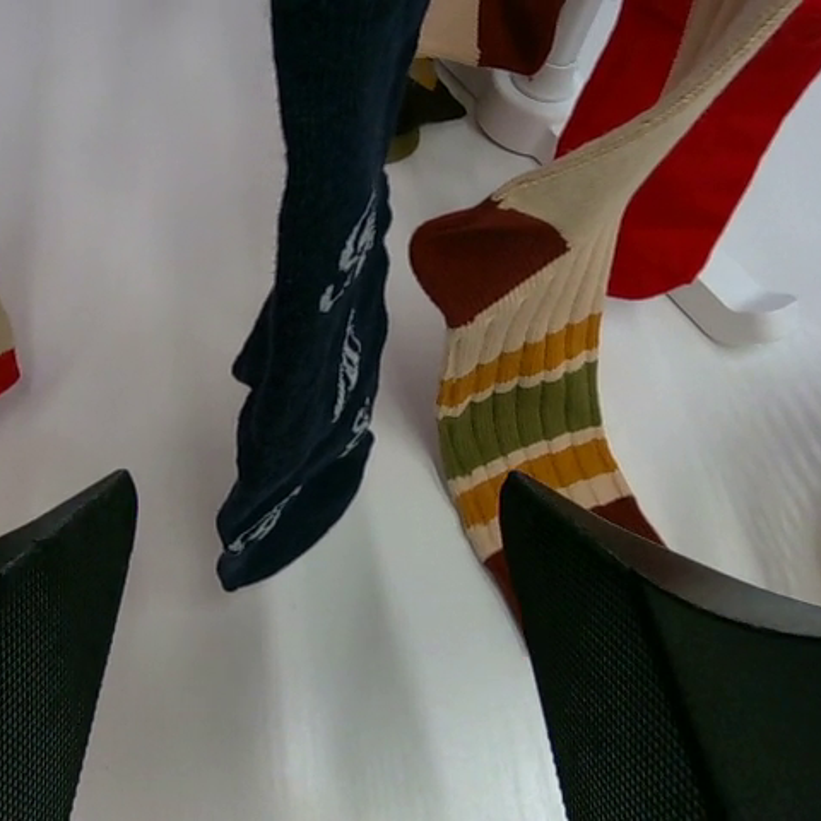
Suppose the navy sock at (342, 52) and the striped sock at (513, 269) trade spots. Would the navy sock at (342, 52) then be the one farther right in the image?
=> Yes.
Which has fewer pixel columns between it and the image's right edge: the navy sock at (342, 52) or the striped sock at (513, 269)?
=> The striped sock.
